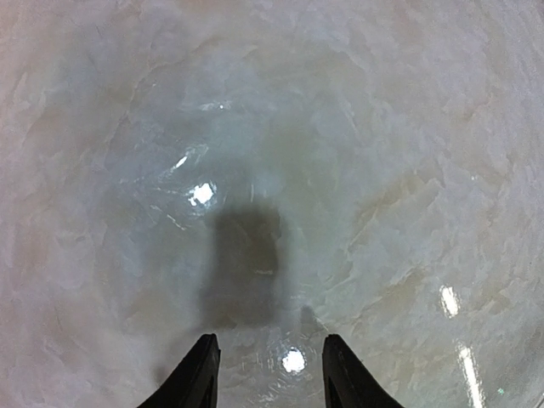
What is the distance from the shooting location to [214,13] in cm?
14.5

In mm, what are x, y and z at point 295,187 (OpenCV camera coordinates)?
(13, -6, 145)

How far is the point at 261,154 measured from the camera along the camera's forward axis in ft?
0.471

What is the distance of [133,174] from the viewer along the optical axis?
133 mm

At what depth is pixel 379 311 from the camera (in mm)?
148

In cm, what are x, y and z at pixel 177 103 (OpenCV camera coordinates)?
(-4.8, -5.0, 13.9)

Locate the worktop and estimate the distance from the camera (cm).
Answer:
[357, 127], 15.3 cm

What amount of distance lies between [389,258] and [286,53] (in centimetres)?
12.9

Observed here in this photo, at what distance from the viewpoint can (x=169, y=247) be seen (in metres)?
0.134

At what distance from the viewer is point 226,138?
0.141 meters

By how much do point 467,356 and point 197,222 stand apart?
21.0cm

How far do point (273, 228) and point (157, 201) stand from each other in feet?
0.192

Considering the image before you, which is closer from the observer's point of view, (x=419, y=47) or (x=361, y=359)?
(x=361, y=359)

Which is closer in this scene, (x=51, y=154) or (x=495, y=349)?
(x=51, y=154)

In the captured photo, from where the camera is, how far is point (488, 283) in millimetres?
163

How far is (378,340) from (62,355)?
0.184m

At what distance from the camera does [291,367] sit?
0.138 meters
